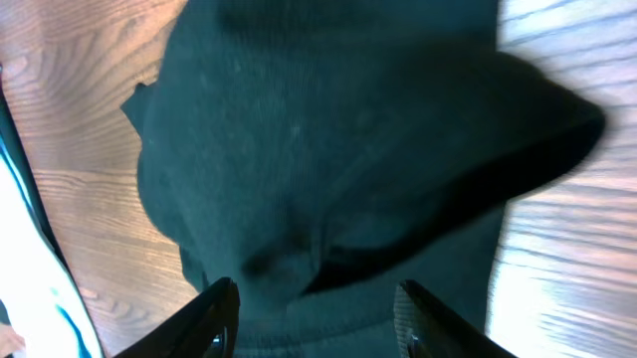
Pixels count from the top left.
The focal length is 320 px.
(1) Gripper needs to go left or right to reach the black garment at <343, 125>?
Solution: right
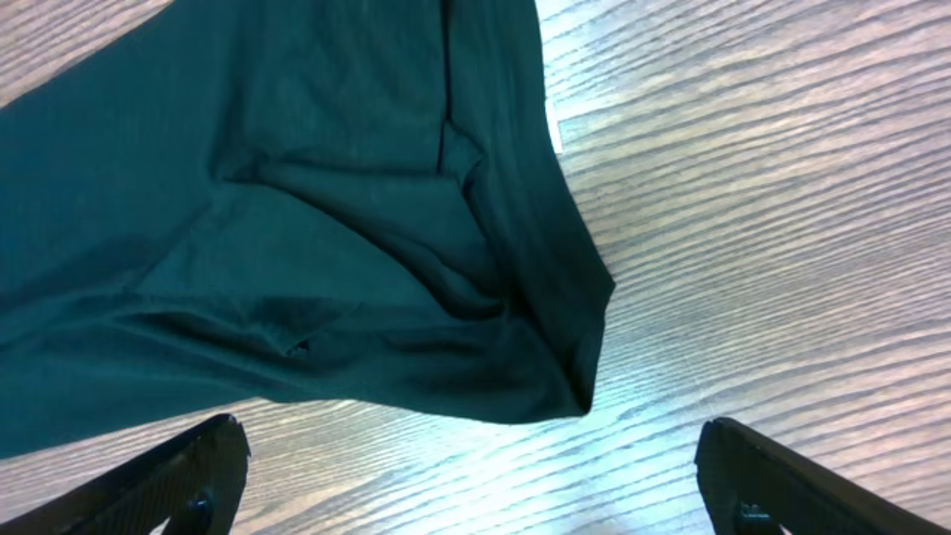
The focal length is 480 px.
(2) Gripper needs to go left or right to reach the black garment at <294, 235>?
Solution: left
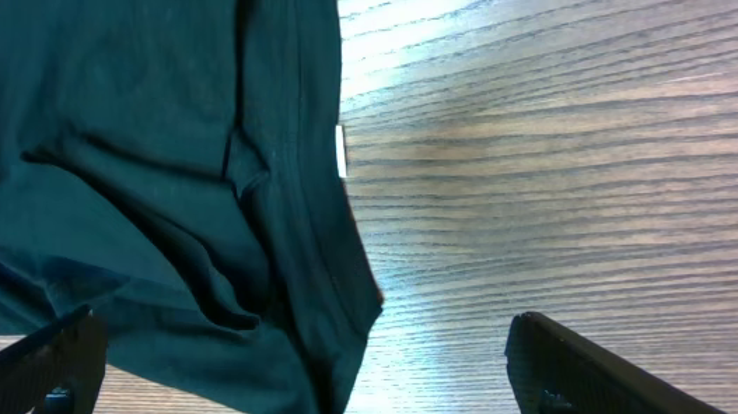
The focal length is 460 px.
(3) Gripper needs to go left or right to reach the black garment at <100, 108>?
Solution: left
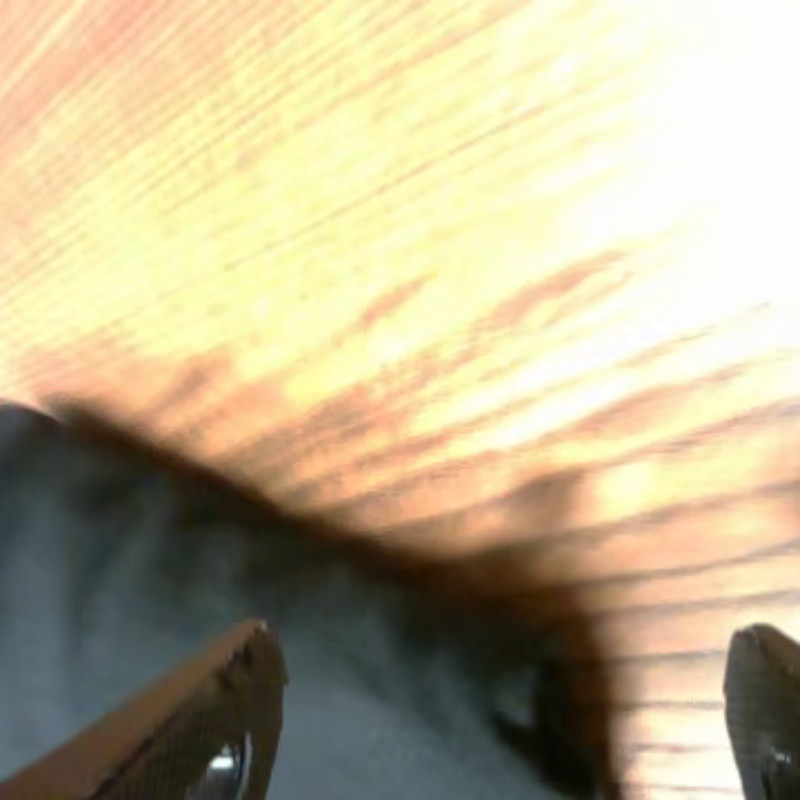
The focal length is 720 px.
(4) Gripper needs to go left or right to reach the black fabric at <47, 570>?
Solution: left
